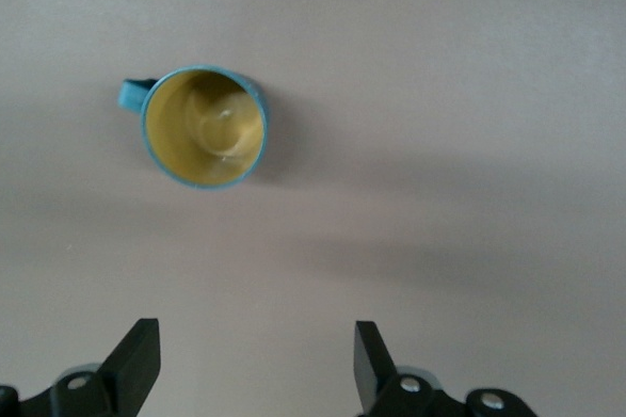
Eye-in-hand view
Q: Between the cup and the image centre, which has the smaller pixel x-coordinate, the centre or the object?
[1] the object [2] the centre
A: [1]
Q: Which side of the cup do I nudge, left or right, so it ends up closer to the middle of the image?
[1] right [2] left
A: [2]
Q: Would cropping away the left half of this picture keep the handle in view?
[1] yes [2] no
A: [2]
